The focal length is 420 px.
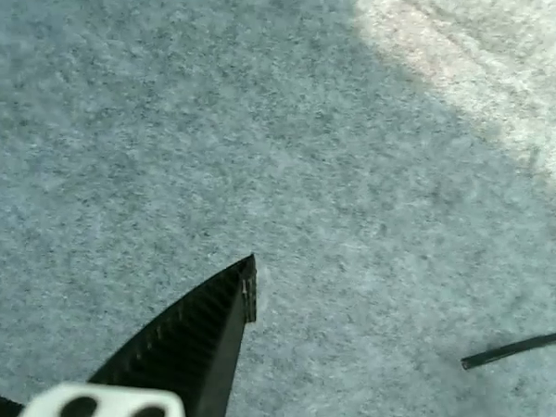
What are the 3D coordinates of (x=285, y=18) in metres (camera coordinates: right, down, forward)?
(0.003, -0.077, 0.170)

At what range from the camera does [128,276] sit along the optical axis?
22.1 centimetres

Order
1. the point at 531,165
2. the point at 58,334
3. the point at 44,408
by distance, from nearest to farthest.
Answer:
the point at 44,408 → the point at 531,165 → the point at 58,334

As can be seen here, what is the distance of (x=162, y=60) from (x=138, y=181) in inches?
2.23

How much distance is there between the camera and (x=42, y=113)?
18.7 cm

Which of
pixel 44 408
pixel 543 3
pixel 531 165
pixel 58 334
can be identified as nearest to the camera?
pixel 44 408

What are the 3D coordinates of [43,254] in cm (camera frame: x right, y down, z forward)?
(-12.1, 2.4, 21.7)

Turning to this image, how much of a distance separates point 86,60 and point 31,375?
19.0 cm

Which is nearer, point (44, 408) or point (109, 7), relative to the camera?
point (44, 408)

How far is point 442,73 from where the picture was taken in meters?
0.176

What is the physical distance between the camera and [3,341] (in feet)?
0.789

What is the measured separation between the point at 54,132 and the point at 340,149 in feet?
0.426

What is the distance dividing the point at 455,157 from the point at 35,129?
0.190 meters

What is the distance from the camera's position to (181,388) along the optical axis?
82 mm

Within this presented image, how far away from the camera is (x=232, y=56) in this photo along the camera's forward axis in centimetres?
17.6

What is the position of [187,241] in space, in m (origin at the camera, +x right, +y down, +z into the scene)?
(-0.046, 0.017, 0.211)

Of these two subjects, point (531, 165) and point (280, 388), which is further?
point (280, 388)

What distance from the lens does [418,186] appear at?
7.71 inches

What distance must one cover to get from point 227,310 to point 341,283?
12.0 centimetres

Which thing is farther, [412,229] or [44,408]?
[412,229]

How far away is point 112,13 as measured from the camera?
0.171 meters

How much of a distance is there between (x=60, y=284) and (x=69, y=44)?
0.123m

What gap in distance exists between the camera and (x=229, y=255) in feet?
0.702
